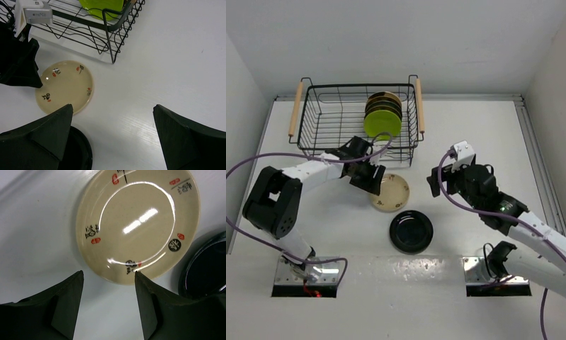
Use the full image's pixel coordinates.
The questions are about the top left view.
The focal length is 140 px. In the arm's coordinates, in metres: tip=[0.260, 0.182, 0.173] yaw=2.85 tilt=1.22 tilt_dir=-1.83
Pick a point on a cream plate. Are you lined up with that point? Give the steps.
Cream plate: at (64, 86)
Spot straight below the gripper: (120, 124)
Gap right in the image ≈ -0.145 m
Gap up in the image ≈ 0.098 m
Image right, in the arm's axes = (cos(yaw), sin(yaw)) = (cos(2.85), sin(2.85)) = (-0.958, 0.287)
Image up, in the arm's axes = (-sin(yaw), cos(yaw)) = (-0.287, -0.958)
Move = gap right × image right + gap up × image up = -0.145 × (-0.958, 0.287) + 0.098 × (-0.287, -0.958) = (0.111, -0.135) m
New position = tip + move = (0.260, 0.182) + (0.111, -0.135) = (0.371, 0.047) m
Distance to move = √(0.111² + (-0.135)²) = 0.175 m
Lined up (within 0.02 m)? 0.175 ≥ 0.02, so no
